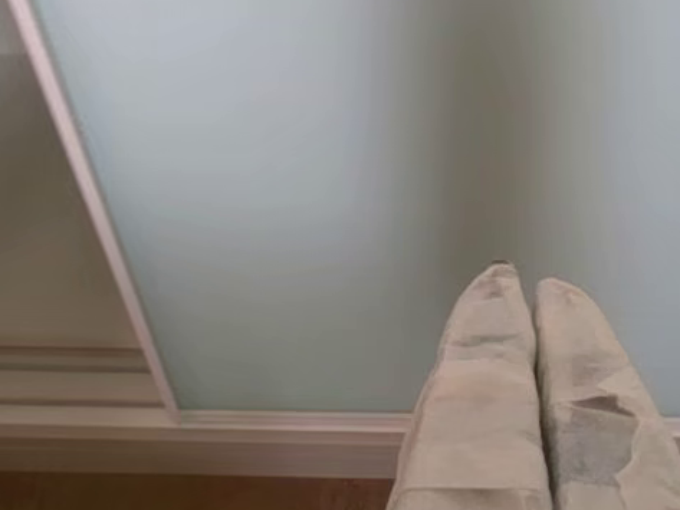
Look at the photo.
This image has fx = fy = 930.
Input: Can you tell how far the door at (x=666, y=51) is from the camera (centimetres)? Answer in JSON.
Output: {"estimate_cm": 59.1}
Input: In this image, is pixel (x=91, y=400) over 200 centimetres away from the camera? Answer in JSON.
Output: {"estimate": false}
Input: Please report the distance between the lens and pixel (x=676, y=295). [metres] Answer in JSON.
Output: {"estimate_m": 0.748}
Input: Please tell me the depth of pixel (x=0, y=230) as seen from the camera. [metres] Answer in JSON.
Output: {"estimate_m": 1.113}
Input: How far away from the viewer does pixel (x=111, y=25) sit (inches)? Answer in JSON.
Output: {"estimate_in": 24.3}
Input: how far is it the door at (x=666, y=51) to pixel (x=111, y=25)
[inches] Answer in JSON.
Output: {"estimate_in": 13.8}
